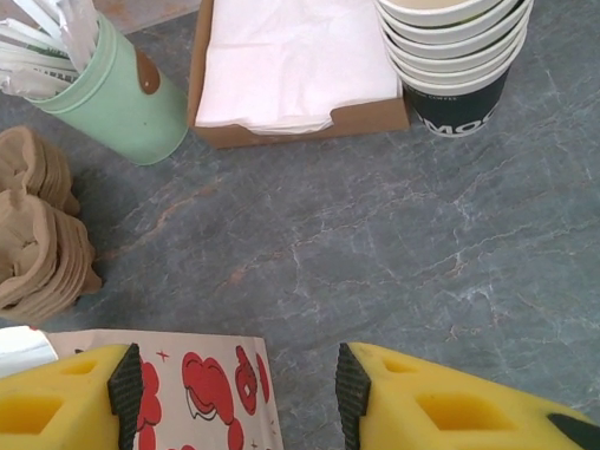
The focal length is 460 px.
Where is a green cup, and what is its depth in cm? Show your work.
Position in the image: (119, 102)
Endpoints: (91, 137), (152, 65)
Apparent size = √((152 − 91)² + (137 − 65)²) = 94 px
True size ≈ 9.7 cm
Depth = focal length × true size / apparent size = 460 × 9.7 / 94 = 47.5 cm
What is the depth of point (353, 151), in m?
0.44
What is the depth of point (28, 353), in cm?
19.6
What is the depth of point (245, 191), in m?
0.47
